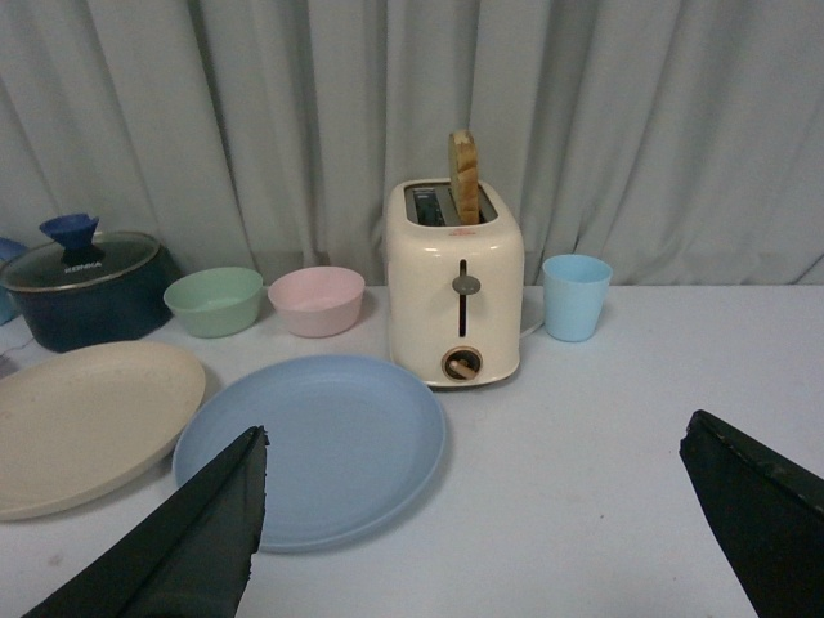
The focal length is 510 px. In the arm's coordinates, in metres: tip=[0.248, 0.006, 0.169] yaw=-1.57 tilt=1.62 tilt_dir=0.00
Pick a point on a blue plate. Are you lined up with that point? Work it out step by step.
Blue plate: at (314, 443)
Spot straight below the gripper: below the picture
Gap right in the picture ≈ -0.104 m
Gap up in the picture ≈ 0.272 m
Picture right, in the arm's axes = (cos(yaw), sin(yaw)) = (cos(-1.57), sin(-1.57)) = (0.001, -1.000)
Picture up, in the arm's axes = (-sin(yaw), cos(yaw)) = (1.000, 0.001)
Move = gap right × picture right + gap up × picture up = -0.104 × (0.001, -1.000) + 0.272 × (1.000, 0.001) = (0.272, 0.104) m
New position = tip + move = (0.248, 0.006) + (0.272, 0.104) = (0.520, 0.110) m
Length of the move = √(0.272² + 0.104²) = 0.291 m
Lined up (within 0.02 m)? 0.291 ≥ 0.02, so no
